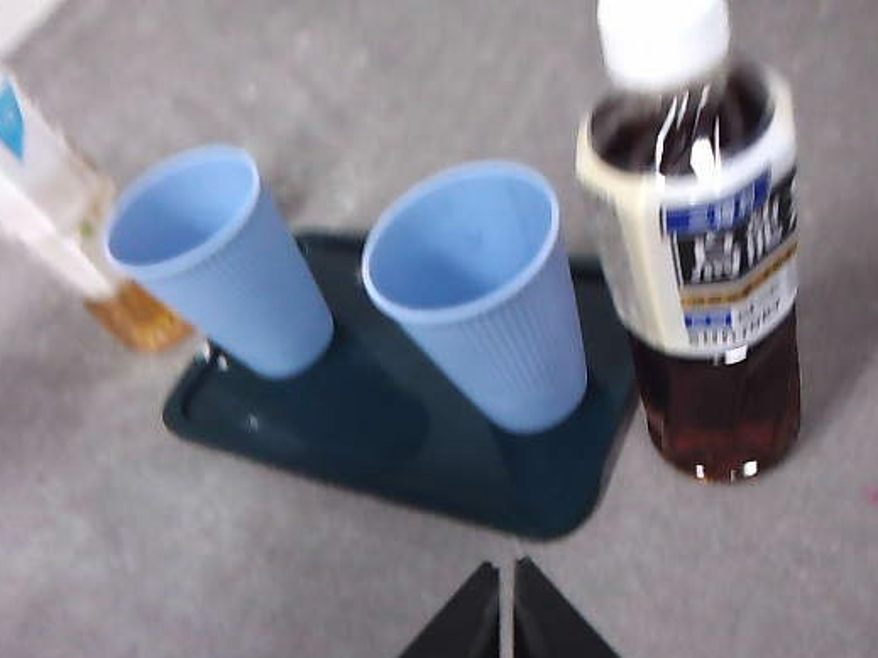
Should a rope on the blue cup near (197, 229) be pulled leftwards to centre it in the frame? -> No
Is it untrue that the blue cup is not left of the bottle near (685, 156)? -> Yes
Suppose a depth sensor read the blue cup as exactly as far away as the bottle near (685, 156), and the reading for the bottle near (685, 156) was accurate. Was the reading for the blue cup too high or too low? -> Too low
